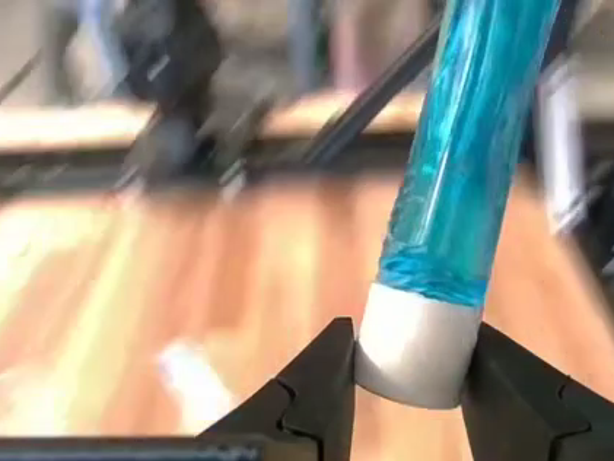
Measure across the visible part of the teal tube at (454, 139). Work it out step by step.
Real span ≈ 2.0 cm
Edges: (417, 130), (516, 155)
Apparent span = sqrt((516 - 417)^2 + (155 - 130)^2) = 102 px
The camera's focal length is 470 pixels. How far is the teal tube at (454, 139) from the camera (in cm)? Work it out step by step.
Depth = focal length * real span / apparent span = 470 * 2.0 / 102 = 9.2 cm
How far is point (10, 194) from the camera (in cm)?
49.8
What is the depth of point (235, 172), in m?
0.493
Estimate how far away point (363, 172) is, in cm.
50.8
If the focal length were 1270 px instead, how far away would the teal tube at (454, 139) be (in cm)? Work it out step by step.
Depth = focal length * real span / apparent span = 1270 * 2.0 / 102 = 24.9 cm
